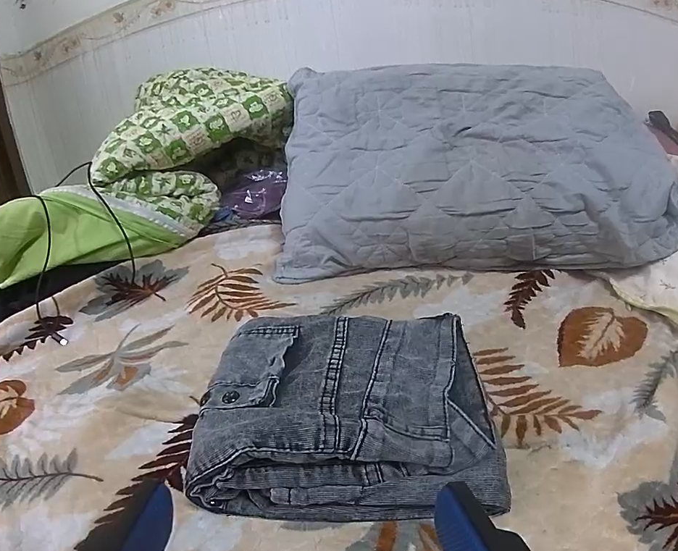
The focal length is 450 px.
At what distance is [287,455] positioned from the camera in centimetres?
27.2

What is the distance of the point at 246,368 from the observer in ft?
1.222

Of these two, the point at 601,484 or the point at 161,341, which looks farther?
the point at 161,341

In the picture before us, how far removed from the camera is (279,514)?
0.940 ft

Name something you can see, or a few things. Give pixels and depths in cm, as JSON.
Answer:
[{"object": "green pillow", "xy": [53, 231], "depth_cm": 61.2}, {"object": "green patterned quilt", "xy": [184, 137], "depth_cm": 70.3}, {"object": "grey quilted pillow", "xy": [473, 166], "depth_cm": 59.1}]

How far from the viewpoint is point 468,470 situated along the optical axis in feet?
0.930

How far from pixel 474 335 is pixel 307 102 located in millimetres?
475

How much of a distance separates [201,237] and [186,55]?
55.8cm

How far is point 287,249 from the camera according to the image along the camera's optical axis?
0.650m

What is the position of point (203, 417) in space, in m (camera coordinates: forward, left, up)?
(0.321, 0.105, -0.108)

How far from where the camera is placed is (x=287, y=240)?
650 mm

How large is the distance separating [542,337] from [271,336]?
307 millimetres

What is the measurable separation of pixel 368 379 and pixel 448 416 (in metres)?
0.076

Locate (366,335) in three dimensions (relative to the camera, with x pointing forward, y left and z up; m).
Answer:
(0.410, -0.026, -0.055)

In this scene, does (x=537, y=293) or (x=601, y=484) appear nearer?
(x=601, y=484)

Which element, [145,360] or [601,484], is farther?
[145,360]

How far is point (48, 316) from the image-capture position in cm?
56.6

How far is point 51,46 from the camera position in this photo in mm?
966
